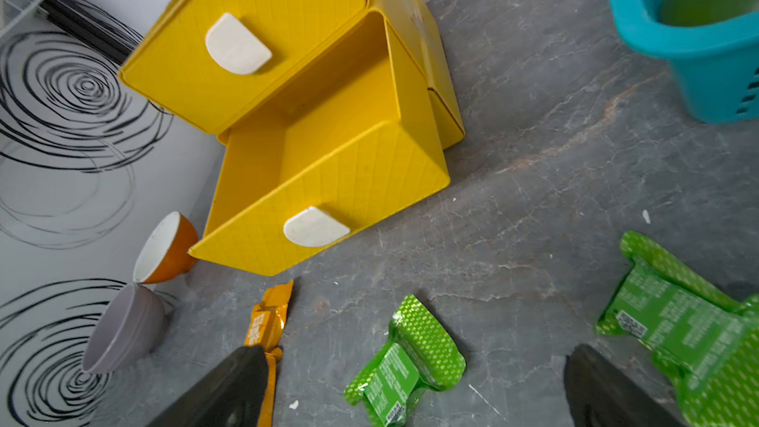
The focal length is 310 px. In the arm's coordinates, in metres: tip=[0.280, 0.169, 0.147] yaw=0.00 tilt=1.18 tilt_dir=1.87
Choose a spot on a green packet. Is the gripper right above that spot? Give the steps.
Green packet: at (419, 363)
Spot straight below the gripper: (550, 394)
Gap right in the image ≈ -0.086 m
Gap up in the image ≈ 0.019 m
Image right, in the arm's axes = (cos(yaw), sin(yaw)) = (cos(0.00), sin(0.00)) = (1.000, 0.000)
Image up, in the arm's axes = (-sin(yaw), cos(yaw)) = (0.000, 1.000)
Move = gap right · image right + gap up · image up = -0.086 · (1.000, 0.000) + 0.019 · (0.000, 1.000) = (-0.086, 0.019) m
Target = tip + move = (0.280, 0.169) + (-0.086, 0.019) = (0.194, 0.188) m
Distance to move = √((-0.086)² + 0.019²) = 0.088 m
Lined up (within 0.02 m)? 0.088 ≥ 0.02, so no
